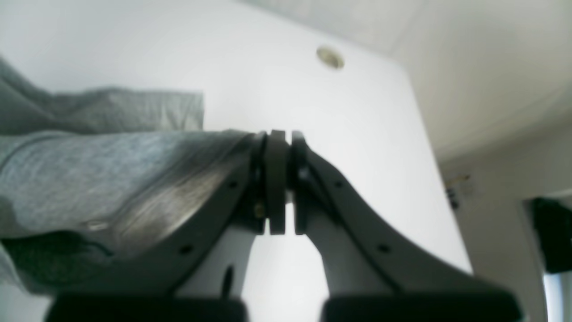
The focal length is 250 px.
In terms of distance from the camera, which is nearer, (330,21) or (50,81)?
(50,81)

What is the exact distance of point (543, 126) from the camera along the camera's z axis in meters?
1.073

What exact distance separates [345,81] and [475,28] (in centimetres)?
48.9

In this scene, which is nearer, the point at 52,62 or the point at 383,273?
the point at 383,273

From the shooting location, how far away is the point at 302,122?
1.349 ft

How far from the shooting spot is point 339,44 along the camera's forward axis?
1.845 ft

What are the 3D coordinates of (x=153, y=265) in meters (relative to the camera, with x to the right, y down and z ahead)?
(-0.029, 0.023, 0.053)

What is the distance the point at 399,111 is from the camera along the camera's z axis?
54.2 cm

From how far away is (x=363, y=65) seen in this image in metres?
0.562

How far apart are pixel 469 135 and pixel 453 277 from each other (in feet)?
4.590

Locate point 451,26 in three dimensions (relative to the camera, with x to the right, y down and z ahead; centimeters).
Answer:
(46.4, -37.8, 67.8)

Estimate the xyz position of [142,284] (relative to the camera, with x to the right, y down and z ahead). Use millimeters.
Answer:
(-29, 24, 48)

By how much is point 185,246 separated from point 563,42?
3.655 feet

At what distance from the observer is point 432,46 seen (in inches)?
29.10

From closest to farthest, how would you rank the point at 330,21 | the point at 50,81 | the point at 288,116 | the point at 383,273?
the point at 383,273
the point at 50,81
the point at 288,116
the point at 330,21

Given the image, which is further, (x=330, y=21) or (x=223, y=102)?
(x=330, y=21)

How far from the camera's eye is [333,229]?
0.243 ft

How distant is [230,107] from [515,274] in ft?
5.115

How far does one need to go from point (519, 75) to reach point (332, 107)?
823mm

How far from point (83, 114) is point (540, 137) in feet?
5.519

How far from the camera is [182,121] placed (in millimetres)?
323

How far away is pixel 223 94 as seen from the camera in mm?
368

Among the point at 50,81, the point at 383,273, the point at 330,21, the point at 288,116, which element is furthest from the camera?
the point at 330,21
